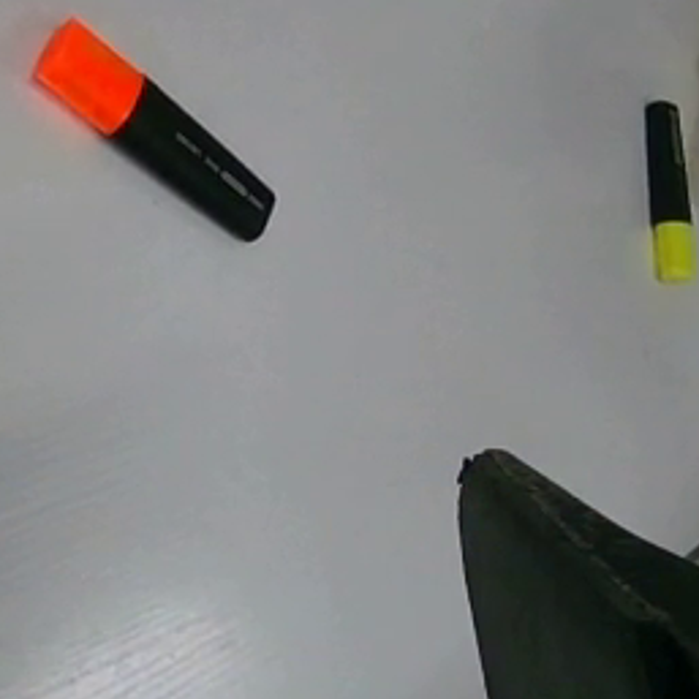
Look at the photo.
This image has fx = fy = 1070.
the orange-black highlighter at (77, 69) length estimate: 106 mm.
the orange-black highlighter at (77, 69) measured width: 24 mm.
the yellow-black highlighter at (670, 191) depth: 612 mm.
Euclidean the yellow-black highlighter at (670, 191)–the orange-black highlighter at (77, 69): 395 mm.
